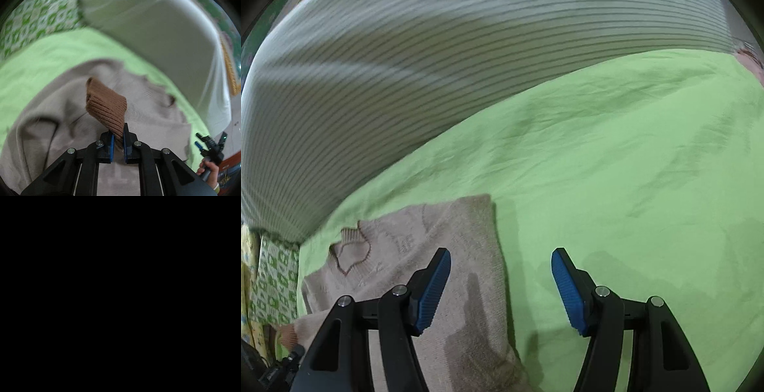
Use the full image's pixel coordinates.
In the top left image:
Input: camera to pixel [145, 107] distance pls
1) 48 cm
2) 33 cm
3) 16 cm
4) 23 cm
Output: 4)
Input: What is the direct line distance between pixel [114, 27] and pixel [78, 67]?
1) 15 cm
2) 39 cm
3) 24 cm
4) 64 cm
Output: 3)
Input: depth of pixel [78, 67]
1) 39 cm
2) 18 cm
Output: 2)
Input: Please report the distance between the lens and pixel [169, 32].
1) 14 cm
2) 8 cm
3) 24 cm
Output: 3)
Input: Find the distance between pixel [135, 26] and the camera.
1) 26 cm
2) 54 cm
3) 6 cm
4) 13 cm
Output: 1)
